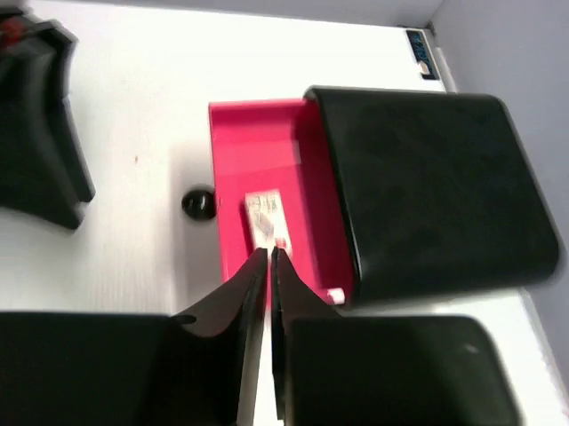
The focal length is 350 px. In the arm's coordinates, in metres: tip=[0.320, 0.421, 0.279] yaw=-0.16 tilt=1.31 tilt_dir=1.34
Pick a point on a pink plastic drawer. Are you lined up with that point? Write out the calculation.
Pink plastic drawer: at (268, 142)
Going straight down, the gripper lands at: (220, 325)
Offset right in the image: about 0.023 m
Offset up in the image: about 0.155 m
Image right, in the arm's axes = (cos(yaw), sin(yaw)) = (cos(-0.16), sin(-0.16)) = (0.987, -0.159)
Image up, in the arm's axes = (-sin(yaw), cos(yaw)) = (0.159, 0.987)
Move = offset right * image right + offset up * image up = 0.023 * (0.987, -0.159) + 0.155 * (0.159, 0.987) = (0.047, 0.149) m
Goal = tip + move = (0.320, 0.421) + (0.047, 0.149) = (0.367, 0.570) m
Distance to move = sqrt(0.047^2 + 0.149^2) = 0.156 m
Lined up (within 0.02 m)? 0.156 >= 0.02, so no
